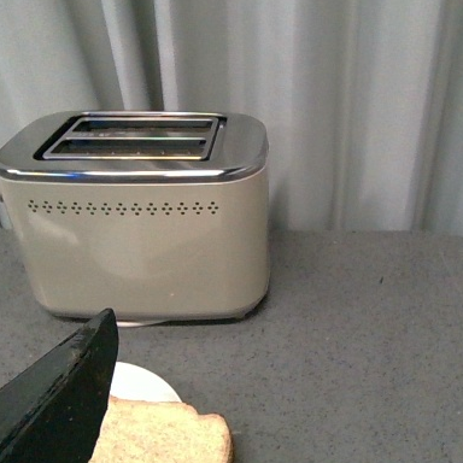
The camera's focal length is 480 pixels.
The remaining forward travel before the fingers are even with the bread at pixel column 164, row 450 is 14 cm.
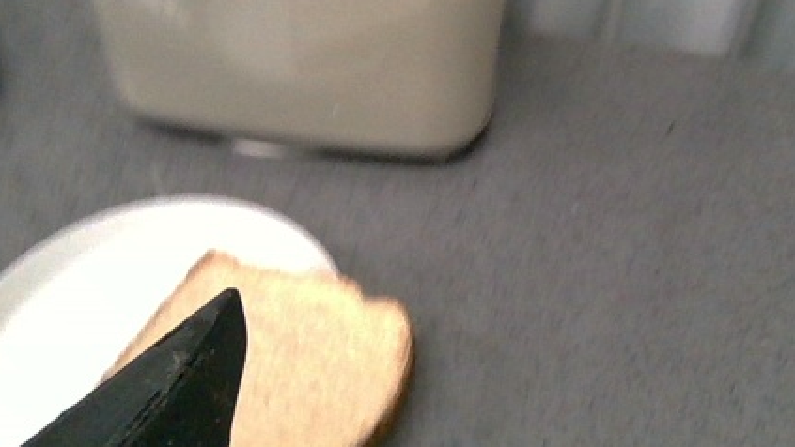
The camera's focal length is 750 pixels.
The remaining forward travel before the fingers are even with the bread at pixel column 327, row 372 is 17 cm.
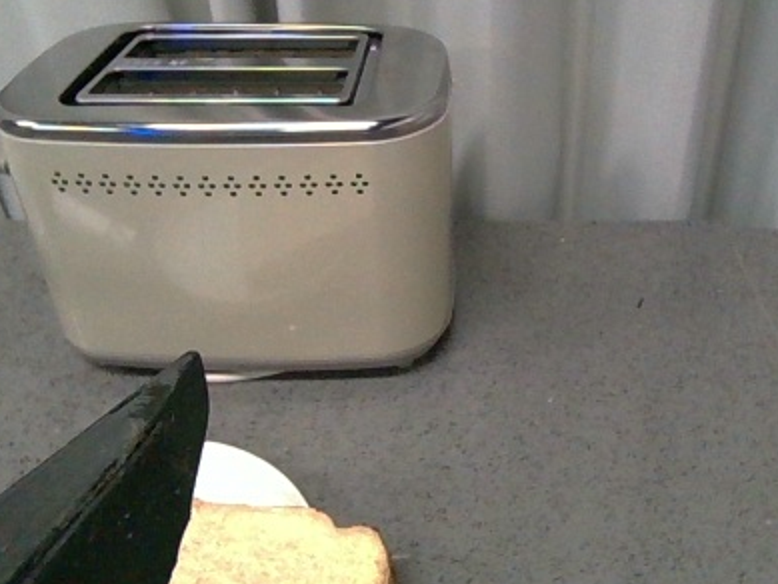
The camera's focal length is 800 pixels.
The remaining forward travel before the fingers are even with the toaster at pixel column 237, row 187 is 29 cm.
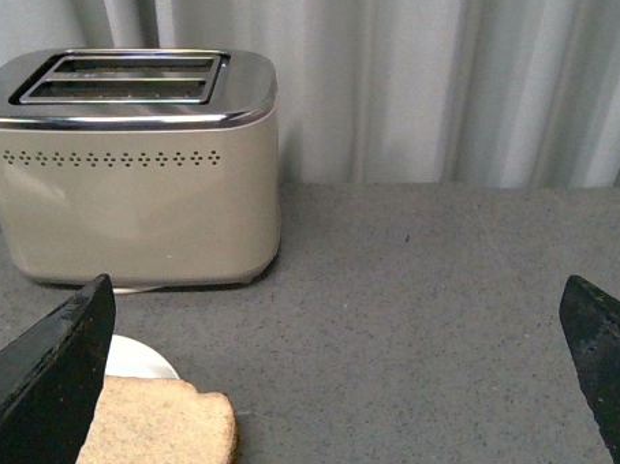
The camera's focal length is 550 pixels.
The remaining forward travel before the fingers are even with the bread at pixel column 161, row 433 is 14 cm.
